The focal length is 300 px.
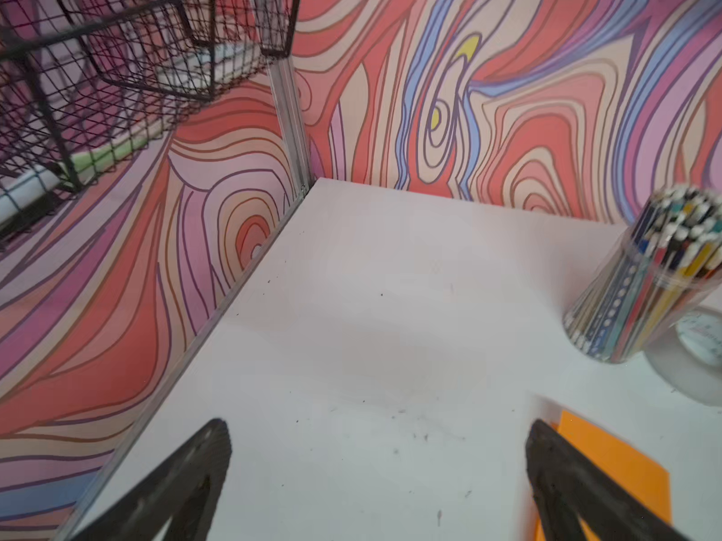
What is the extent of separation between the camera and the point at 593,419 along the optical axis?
0.321 m

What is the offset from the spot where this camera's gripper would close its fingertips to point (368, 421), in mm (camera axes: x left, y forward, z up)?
(-5, 241, -107)

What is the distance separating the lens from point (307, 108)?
57.7 centimetres

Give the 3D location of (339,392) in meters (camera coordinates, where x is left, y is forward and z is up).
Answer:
(0.025, 0.359, -0.134)

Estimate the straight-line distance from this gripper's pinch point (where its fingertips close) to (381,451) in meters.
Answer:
0.256

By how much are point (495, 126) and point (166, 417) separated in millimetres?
604

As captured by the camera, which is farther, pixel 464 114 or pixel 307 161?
pixel 307 161

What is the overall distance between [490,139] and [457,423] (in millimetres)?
426

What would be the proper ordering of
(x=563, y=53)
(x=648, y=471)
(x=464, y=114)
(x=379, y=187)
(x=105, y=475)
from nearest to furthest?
(x=648, y=471) < (x=105, y=475) < (x=563, y=53) < (x=464, y=114) < (x=379, y=187)

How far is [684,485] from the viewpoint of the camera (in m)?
0.280

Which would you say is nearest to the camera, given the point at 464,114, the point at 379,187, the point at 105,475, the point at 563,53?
the point at 105,475

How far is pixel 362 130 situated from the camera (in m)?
0.572

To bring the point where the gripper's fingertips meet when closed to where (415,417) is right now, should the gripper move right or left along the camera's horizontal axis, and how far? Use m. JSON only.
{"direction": "right", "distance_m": 0.057}

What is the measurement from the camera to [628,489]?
27.8cm

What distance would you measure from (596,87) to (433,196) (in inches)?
11.06

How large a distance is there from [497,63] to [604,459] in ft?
1.607

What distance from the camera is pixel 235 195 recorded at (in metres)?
0.500

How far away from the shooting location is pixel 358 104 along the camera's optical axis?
54.3 cm

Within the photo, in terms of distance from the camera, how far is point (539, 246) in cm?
48.7

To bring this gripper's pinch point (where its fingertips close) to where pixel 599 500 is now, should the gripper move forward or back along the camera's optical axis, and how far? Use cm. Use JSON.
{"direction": "back", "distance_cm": 3.2}

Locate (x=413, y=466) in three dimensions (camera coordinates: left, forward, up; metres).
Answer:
(-0.053, 0.307, -0.185)

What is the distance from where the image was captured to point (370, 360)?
381 mm

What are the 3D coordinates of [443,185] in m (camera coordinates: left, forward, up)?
(-0.163, 0.589, 0.158)

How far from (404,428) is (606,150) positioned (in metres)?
0.502

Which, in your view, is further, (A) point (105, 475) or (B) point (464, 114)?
(B) point (464, 114)

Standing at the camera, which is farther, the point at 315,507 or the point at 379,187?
the point at 379,187

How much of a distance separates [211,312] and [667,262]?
56.9 centimetres
